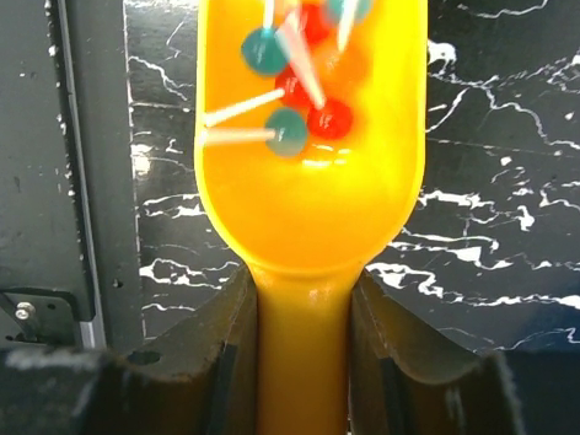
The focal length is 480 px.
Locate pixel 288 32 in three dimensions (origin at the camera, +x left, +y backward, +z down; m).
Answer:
(0.000, -0.124, -0.048)

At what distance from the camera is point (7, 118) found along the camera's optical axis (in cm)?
31.9

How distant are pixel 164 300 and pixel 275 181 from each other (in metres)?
0.301

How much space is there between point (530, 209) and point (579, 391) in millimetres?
353

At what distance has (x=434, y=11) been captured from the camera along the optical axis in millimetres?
277

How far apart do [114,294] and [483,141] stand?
312 mm

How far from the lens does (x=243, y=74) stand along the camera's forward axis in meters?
0.126

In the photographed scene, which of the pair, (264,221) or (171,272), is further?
(171,272)

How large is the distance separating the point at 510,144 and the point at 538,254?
0.334 feet

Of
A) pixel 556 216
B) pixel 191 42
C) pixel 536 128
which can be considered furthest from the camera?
pixel 556 216

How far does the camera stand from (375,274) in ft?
1.249

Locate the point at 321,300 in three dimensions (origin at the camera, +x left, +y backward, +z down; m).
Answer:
(-0.007, -0.114, 0.020)

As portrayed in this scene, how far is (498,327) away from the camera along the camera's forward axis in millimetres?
408

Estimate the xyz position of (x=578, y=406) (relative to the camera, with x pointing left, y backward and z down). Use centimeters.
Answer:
(-1.9, -3.1, 1.2)

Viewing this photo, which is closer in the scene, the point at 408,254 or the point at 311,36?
the point at 311,36

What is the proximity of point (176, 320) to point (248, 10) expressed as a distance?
331 mm

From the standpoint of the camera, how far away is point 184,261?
0.380 metres

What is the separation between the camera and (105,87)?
12.26 inches

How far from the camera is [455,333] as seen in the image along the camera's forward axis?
41.2 centimetres

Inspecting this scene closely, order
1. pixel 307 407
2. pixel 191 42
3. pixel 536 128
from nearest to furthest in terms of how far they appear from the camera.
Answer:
pixel 307 407 → pixel 191 42 → pixel 536 128

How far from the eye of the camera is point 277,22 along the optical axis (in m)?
0.124

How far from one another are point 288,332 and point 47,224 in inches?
12.00

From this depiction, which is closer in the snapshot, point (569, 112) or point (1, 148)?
point (569, 112)
